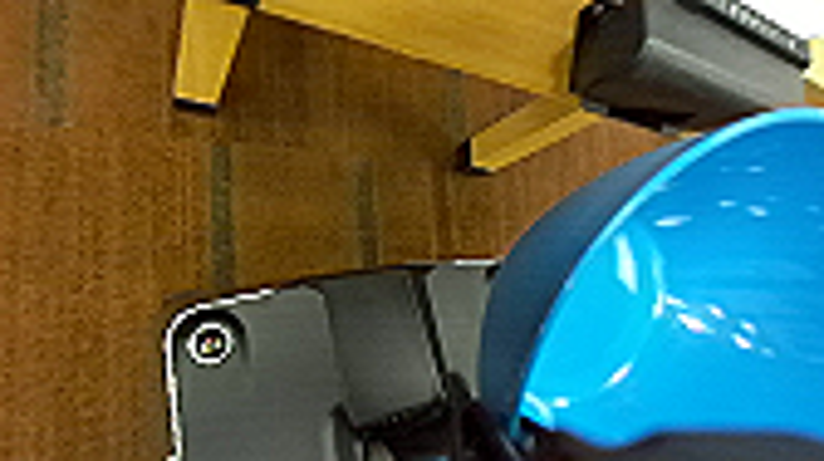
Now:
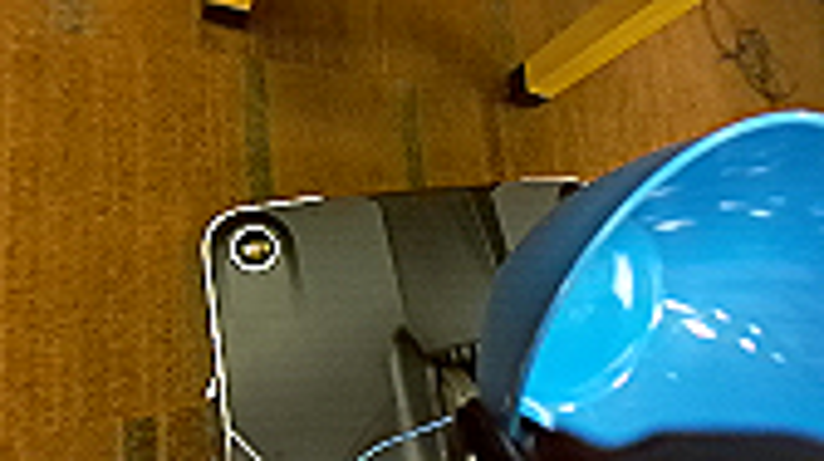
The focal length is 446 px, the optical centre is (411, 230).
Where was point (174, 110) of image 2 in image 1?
[144, 193]
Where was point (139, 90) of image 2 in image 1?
[113, 176]
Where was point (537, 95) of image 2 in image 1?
[482, 169]
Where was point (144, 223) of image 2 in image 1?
[115, 297]
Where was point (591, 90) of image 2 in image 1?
[534, 156]
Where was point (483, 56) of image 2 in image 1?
[434, 129]
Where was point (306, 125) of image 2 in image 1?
[268, 200]
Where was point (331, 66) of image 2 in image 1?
[292, 145]
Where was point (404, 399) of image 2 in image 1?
out of view
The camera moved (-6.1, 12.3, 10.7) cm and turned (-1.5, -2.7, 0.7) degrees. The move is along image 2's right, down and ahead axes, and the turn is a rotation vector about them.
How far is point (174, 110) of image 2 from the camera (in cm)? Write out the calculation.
Match in image 1: (144, 193)
Lens distortion: small
Corrected for the turn = (144, 193) rotated by (1.5, 2.7, -0.7) degrees = (171, 185)
Shift in y = 185 − 110 = 75 px
Pixels from centre = 185 − 230 = -45 px
Depth = (focal length × move down − pixels from centre × move ahead) / shift = (446 × 12.3 − (-45) × 10.7) / 75 = (5485.8 − (-481.5)) / 75 = 5967.3 / 75 = 79.6 cm
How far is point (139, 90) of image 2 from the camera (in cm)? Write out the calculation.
Match in image 1: (113, 176)
Lens distortion: small
Corrected for the turn = (113, 176) rotated by (1.5, 2.7, -0.7) degrees = (141, 169)
Shift in y = 169 − 90 = 79 px
Pixels from centre = 169 − 230 = -61 px
Depth = (focal length × move down − pixels from centre × move ahead) / shift = (446 × 12.3 − (-61) × 10.7) / 79 = (5485.8 − (-652.7)) / 79 = 6138.5 / 79 = 77.7 cm
